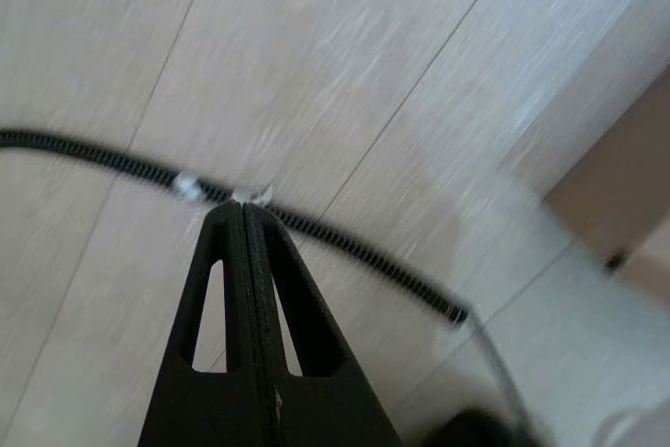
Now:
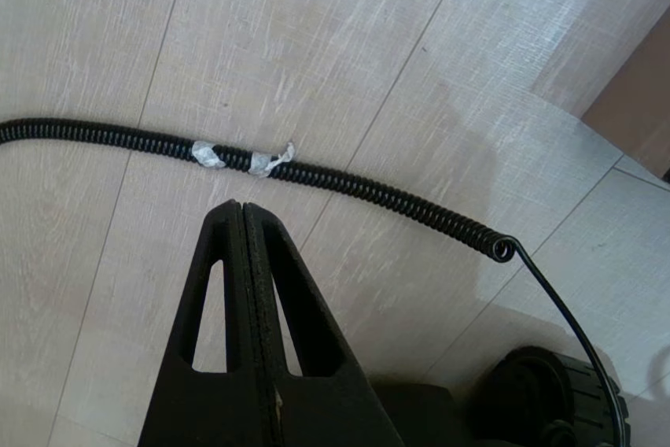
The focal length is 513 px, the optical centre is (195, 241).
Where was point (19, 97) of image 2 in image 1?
[16, 108]
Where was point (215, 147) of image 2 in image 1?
[199, 180]
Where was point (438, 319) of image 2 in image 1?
[393, 373]
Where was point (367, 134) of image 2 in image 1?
[343, 188]
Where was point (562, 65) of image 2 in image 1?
[528, 148]
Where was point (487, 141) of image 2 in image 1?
[454, 209]
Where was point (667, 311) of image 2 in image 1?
[607, 390]
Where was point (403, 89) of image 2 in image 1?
[380, 150]
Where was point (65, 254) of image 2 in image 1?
[41, 264]
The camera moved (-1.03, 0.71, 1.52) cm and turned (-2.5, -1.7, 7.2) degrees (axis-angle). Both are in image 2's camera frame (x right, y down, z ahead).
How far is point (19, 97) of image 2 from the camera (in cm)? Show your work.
Match in image 1: (16, 108)
Lens distortion: small
With the camera's turn undone = (16, 108) rotated by (2.5, 1.7, -7.2) degrees = (14, 108)
Disparity in y = 108 − 97 = 11 px
Pixels from centre = 108 − 241 = -133 px
Depth = (focal length × move down − pixels from centre × move ahead) / disparity = (513 × 0.71 − (-133) × 1.52) / 11 = (364.23 − (-202.16)) / 11 = 566.39 / 11 = 51.5 cm
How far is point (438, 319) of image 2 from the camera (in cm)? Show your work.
Match in image 1: (393, 373)
Lens distortion: small
With the camera's turn undone = (393, 373) rotated by (2.5, 1.7, -7.2) degrees = (422, 324)
Disparity in x = 422 − 438 = -16 px
Pixels from centre = 422 − 195 = 227 px
Depth = (focal length × move right − pixels from centre × move ahead) / disparity = (513 × (-1.03) − 227 × 1.52) / (-16) = (-528.39 − 345.04) / (-16) = -873.43 / (-16) = 54.6 cm
